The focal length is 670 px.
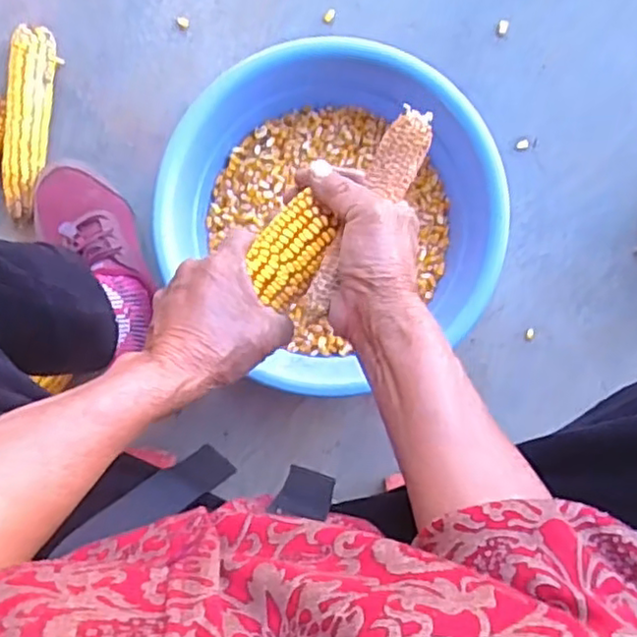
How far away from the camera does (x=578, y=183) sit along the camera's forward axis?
69.0 centimetres

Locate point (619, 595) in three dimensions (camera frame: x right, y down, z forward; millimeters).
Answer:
(132, 121, 292)

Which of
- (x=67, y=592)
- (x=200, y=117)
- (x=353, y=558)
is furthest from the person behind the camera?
(x=200, y=117)

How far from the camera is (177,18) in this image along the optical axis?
69.3cm

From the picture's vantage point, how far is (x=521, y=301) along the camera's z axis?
69.8 centimetres

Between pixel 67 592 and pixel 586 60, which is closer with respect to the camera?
pixel 67 592

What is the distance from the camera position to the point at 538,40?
0.688 meters

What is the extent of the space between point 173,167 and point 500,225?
0.967 feet

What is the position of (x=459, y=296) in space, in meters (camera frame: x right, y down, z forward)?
(0.129, -0.020, 0.611)

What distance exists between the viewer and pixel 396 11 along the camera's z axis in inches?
27.14

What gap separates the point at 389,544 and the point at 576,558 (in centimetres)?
10.2

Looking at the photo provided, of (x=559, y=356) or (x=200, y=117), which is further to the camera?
(x=559, y=356)

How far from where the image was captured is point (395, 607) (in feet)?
0.703

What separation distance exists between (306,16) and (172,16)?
0.140 metres

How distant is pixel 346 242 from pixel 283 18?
1.286 feet

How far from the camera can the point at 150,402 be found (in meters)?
0.379

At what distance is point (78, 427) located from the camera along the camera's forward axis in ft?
1.142

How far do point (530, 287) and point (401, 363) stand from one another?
0.359 metres

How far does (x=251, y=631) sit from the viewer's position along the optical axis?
22.8 cm

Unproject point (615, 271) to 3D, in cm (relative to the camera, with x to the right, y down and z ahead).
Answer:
(31.0, -4.9, 69.6)

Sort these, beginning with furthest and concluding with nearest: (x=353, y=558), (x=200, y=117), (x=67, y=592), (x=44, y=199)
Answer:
1. (x=44, y=199)
2. (x=200, y=117)
3. (x=353, y=558)
4. (x=67, y=592)

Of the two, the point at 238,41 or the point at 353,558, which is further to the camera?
the point at 238,41

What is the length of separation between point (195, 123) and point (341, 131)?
14.9cm
